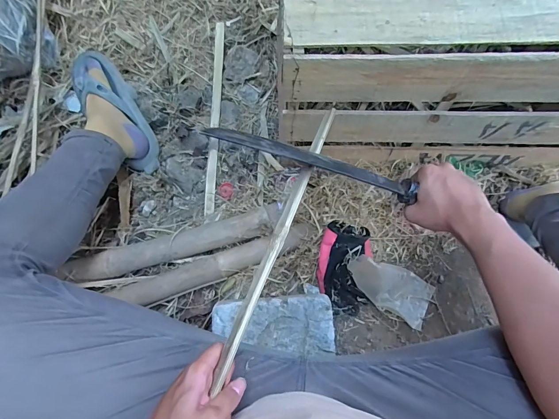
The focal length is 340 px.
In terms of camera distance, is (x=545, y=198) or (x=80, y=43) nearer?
(x=545, y=198)

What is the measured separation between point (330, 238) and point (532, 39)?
409mm

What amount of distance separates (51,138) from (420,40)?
76.0cm

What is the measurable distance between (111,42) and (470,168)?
84.9 centimetres

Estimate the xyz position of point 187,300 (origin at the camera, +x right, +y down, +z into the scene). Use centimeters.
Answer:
(-17.8, 17.7, 65.8)

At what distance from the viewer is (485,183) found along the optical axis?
697mm

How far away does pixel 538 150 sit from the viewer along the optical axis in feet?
2.173

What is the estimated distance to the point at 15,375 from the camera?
1.173 ft

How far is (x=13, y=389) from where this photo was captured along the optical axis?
0.356m

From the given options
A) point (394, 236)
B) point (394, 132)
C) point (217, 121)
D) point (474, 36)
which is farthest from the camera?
point (217, 121)

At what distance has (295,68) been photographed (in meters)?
0.444

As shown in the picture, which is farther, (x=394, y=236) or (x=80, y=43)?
(x=80, y=43)

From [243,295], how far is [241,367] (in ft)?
0.867

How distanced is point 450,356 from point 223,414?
0.825 ft

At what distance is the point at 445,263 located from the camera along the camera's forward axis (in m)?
0.680

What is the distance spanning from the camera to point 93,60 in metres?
0.738

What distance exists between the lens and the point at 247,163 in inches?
29.97

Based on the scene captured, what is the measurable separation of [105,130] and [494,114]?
686mm

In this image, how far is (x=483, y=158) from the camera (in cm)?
68.3

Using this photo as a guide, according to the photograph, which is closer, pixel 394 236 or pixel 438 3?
pixel 438 3

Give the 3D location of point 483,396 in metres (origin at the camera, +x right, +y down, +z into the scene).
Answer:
(0.206, 0.188, 0.343)

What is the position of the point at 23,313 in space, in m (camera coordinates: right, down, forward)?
(-0.283, 0.115, 0.376)

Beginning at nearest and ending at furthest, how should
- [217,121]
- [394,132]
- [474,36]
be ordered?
[474,36]
[394,132]
[217,121]
